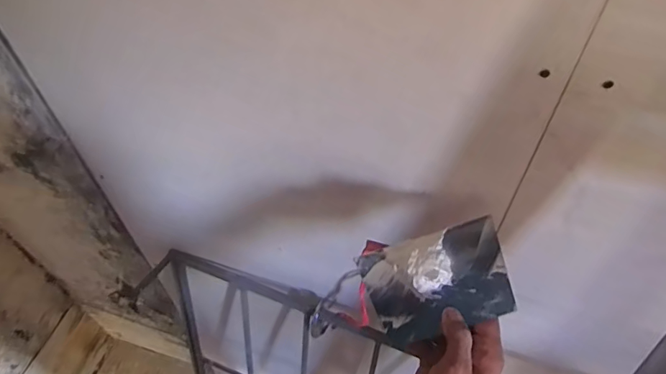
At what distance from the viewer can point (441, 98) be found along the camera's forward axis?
43.5 cm

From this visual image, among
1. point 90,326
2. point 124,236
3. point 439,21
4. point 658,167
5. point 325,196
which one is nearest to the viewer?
point 439,21

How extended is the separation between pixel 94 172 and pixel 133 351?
40.81 inches

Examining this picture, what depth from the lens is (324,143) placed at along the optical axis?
0.538 m

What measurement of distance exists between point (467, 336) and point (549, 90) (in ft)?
0.732

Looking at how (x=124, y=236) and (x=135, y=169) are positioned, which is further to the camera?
(x=124, y=236)

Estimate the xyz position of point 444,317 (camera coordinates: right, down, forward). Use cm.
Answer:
(10.5, 12.3, 45.7)

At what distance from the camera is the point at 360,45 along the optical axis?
42.2 centimetres

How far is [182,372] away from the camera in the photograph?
154.3cm

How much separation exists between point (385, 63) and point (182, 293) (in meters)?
0.708

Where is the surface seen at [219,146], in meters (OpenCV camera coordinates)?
(-0.147, -0.053, 0.627)

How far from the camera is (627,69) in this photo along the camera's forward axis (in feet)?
1.186

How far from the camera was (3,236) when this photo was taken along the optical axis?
1.109 m

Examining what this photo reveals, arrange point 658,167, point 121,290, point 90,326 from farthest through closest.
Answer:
point 90,326 > point 121,290 > point 658,167

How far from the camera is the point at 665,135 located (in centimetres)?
39.1

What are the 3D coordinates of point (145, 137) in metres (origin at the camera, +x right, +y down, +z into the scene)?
(-0.257, -0.068, 0.663)

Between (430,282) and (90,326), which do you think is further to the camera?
(90,326)

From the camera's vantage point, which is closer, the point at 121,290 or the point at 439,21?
the point at 439,21

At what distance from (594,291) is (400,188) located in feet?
0.930

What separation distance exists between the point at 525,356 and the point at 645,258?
337 millimetres

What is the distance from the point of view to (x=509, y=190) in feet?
1.645

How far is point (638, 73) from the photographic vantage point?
0.360 meters

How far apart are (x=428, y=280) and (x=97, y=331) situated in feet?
4.663
